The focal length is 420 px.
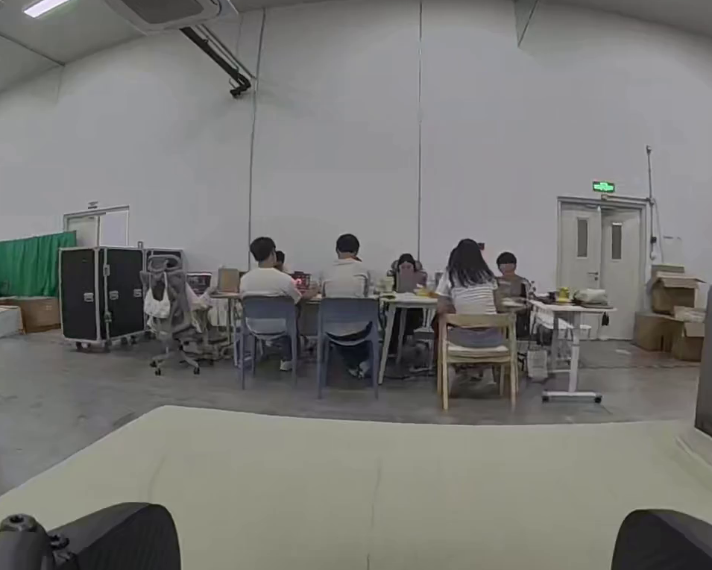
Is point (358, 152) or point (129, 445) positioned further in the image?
point (358, 152)

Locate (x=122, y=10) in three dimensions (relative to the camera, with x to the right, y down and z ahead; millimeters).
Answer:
(-2085, -2409, 2883)

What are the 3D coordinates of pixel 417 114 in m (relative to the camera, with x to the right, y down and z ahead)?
(0.867, -2.552, 5.972)

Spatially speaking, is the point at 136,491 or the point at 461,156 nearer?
the point at 136,491

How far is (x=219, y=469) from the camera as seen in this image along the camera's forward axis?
101.4 cm

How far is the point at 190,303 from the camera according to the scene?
388.7 centimetres

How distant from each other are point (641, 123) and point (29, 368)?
8.985 m

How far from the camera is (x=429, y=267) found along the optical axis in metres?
6.052

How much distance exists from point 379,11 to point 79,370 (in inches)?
257.52

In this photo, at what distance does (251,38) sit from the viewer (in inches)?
248.99

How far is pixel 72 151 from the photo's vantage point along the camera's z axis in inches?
274.50

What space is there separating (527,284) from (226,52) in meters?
4.985

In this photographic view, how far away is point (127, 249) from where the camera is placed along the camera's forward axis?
507.5 cm

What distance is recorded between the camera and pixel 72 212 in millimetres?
6993

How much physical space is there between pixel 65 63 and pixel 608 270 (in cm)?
1107.3

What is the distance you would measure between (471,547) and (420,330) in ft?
13.585

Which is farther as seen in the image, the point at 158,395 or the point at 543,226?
the point at 543,226

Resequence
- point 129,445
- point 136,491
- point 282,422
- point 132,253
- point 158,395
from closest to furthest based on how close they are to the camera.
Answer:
point 136,491 → point 129,445 → point 282,422 → point 158,395 → point 132,253

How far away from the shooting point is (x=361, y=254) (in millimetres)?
6193

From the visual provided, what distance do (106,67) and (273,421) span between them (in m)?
8.587

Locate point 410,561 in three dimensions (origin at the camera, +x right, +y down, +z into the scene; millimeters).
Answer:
(89, 496, 651)

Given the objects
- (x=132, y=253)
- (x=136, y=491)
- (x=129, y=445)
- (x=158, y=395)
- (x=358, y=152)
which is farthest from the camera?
(x=358, y=152)

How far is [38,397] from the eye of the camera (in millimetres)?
2881
